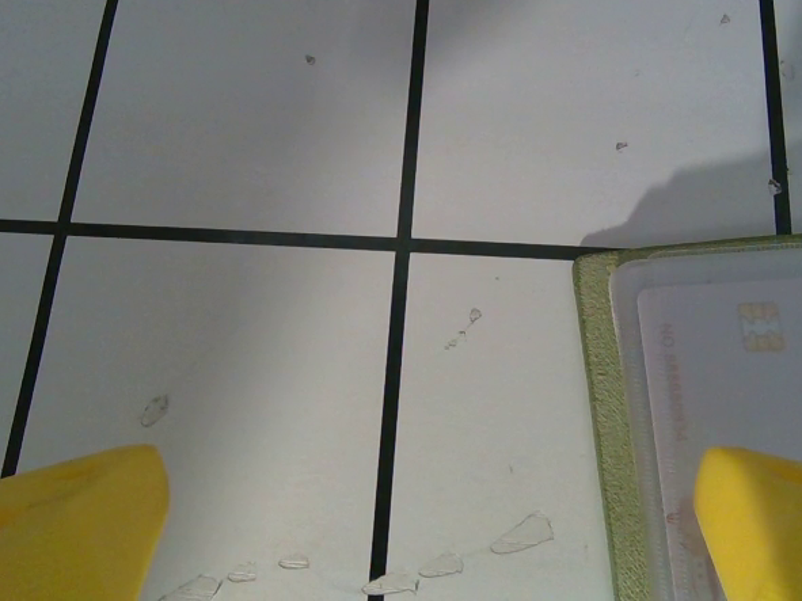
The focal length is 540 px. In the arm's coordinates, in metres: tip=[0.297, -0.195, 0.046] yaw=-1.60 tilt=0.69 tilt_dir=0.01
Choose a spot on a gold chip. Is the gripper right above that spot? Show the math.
Gold chip: at (759, 328)
Where the gripper would land: (433, 453)
Offset right in the image ≈ 0.083 m
Offset up in the image ≈ 0.030 m
Image right, in the arm's axes = (cos(yaw), sin(yaw)) = (cos(-1.60), sin(-1.60)) = (-0.029, -1.000)
Image up, in the arm's axes = (-sin(yaw), cos(yaw)) = (1.000, -0.029)
Move = offset right × image right + offset up × image up = 0.083 × (-0.029, -1.000) + 0.030 × (1.000, -0.029) = (0.028, -0.084) m
Target = tip + move = (0.297, -0.195) + (0.028, -0.084) = (0.325, -0.279) m
Distance to move = √(0.028² + (-0.084)²) = 0.089 m
Lined up (within 0.02 m)? 0.089 ≥ 0.02, so no
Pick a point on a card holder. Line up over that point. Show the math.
Card holder: at (596, 398)
Where the gripper would land: (433, 453)
Offset right in the image ≈ 0.041 m
Offset up in the image ≈ 0.013 m
Image right, in the arm's axes = (cos(yaw), sin(yaw)) = (cos(-1.60), sin(-1.60)) = (-0.029, -1.000)
Image up, in the arm's axes = (-sin(yaw), cos(yaw)) = (1.000, -0.029)
Move = offset right × image right + offset up × image up = 0.041 × (-0.029, -1.000) + 0.013 × (1.000, -0.029) = (0.012, -0.041) m
Target = tip + move = (0.297, -0.195) + (0.012, -0.041) = (0.309, -0.236) m
Distance to move = √(0.012² + (-0.041)²) = 0.043 m
Lined up before moving (within 0.02 m)? 0.043 ≥ 0.02, so no
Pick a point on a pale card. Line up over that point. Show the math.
Pale card: at (749, 398)
Where the gripper would land: (433, 453)
Offset right in the image ≈ 0.079 m
Offset up in the image ≈ 0.013 m
Image right, in the arm's axes = (cos(yaw), sin(yaw)) = (cos(-1.60), sin(-1.60)) = (-0.029, -1.000)
Image up, in the arm's axes = (-sin(yaw), cos(yaw)) = (1.000, -0.029)
Move = offset right × image right + offset up × image up = 0.079 × (-0.029, -1.000) + 0.013 × (1.000, -0.029) = (0.011, -0.079) m
Target = tip + move = (0.297, -0.195) + (0.011, -0.079) = (0.308, -0.274) m
Distance to move = √(0.011² + (-0.079)²) = 0.080 m
Lined up before moving (within 0.02 m)? 0.080 ≥ 0.02, so no
